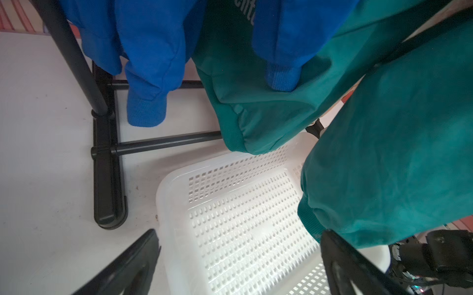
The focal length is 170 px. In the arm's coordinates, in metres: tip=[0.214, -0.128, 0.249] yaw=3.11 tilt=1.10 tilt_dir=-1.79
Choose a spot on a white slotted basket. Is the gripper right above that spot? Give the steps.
White slotted basket: pixel (237, 242)
Going straight down, the gripper lands at: (188, 255)
Error right in the image ~ 0.086 m
Error up in the image ~ 0.022 m
Image right, in the arm's axes = (cos(yaw), sin(yaw)) = (cos(3.11), sin(3.11)) = (-1.000, 0.032)
Image up, in the arm's axes = (-sin(yaw), cos(yaw)) = (-0.032, -1.000)
Move = error right * image right + error up * image up = 0.086 * (-1.000, 0.032) + 0.022 * (-0.032, -1.000) = (-0.087, -0.019) m
New position = tip + move = (0.214, -0.128) + (-0.087, -0.019) = (0.127, -0.147) m
Length of the move = sqrt((-0.087)**2 + (-0.019)**2) = 0.089 m
Lined up (within 0.02 m)? 0.089 >= 0.02, so no
